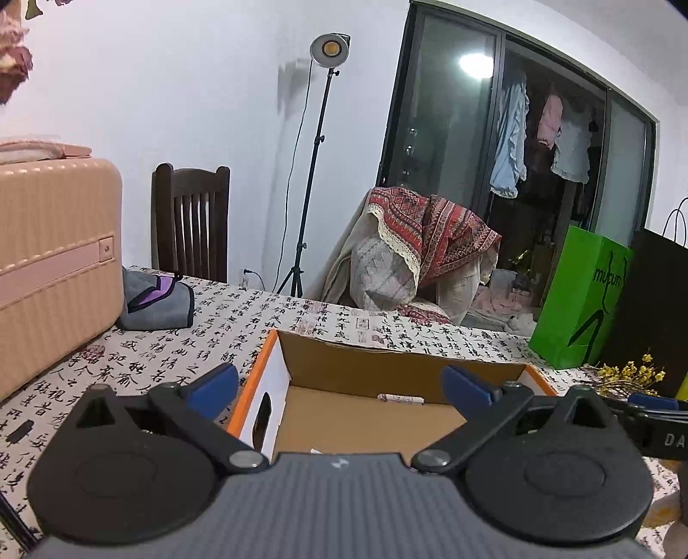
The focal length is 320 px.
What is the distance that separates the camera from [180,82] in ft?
2.061

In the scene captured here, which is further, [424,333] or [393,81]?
[393,81]

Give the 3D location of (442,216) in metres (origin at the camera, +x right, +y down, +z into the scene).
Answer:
(0.351, -0.243, 1.069)

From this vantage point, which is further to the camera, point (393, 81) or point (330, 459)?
point (393, 81)

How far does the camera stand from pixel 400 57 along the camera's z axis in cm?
157.9

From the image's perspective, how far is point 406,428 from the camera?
329 millimetres

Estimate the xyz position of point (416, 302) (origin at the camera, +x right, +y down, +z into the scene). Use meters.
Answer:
(0.266, 0.059, 1.117)

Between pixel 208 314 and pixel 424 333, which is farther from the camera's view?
pixel 424 333

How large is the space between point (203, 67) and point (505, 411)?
100.7 centimetres

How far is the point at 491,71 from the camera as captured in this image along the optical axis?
159.8 centimetres

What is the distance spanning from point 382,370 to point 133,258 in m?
0.621

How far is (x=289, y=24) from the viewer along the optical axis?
1.217 meters

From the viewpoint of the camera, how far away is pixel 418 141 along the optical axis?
1799 millimetres

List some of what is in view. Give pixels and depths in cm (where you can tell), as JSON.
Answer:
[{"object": "grey-purple pouch", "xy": [157, 302], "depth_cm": 45.4}, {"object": "open cardboard box", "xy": [301, 356], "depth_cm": 35.6}, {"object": "pink suitcase", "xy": [52, 267]}]

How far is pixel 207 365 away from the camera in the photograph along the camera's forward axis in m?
0.368

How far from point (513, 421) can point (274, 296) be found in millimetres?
572

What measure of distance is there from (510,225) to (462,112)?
173.1cm

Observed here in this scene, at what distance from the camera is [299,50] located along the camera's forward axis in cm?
141.5
